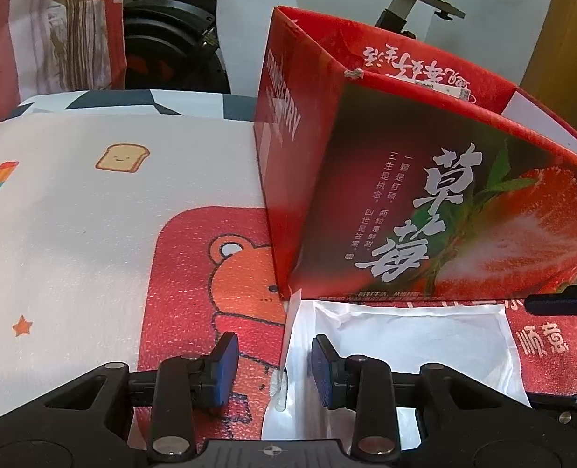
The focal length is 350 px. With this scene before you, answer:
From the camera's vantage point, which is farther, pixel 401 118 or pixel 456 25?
pixel 456 25

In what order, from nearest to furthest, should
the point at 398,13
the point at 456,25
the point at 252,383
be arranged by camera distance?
the point at 252,383 < the point at 398,13 < the point at 456,25

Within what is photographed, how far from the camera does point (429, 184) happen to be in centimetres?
14.3

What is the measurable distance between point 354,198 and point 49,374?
163 mm

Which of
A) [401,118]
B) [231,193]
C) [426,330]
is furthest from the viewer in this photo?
[231,193]

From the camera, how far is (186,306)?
17.6 centimetres

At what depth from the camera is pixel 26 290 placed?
15.5cm

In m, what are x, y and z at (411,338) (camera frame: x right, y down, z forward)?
(0.068, 0.056, 0.177)

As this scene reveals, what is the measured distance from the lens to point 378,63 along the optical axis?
1.018 feet

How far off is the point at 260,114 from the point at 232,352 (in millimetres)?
228

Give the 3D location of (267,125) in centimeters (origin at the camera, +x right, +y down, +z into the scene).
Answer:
(-1.6, -8.3, 25.6)

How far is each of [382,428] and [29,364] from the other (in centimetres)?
16.2

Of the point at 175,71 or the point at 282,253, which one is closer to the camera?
the point at 282,253

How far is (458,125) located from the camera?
0.12m

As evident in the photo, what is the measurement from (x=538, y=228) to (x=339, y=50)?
0.23 m

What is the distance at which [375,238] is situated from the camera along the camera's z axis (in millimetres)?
164

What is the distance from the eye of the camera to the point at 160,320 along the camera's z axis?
16.7cm

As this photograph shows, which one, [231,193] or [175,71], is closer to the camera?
[231,193]

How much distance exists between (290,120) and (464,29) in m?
0.98

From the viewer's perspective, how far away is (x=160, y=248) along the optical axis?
0.20 meters

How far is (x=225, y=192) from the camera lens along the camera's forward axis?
10.05 inches

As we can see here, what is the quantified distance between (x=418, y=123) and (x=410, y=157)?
0.051 feet

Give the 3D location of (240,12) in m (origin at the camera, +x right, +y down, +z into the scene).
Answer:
(-0.107, -0.530, 0.702)
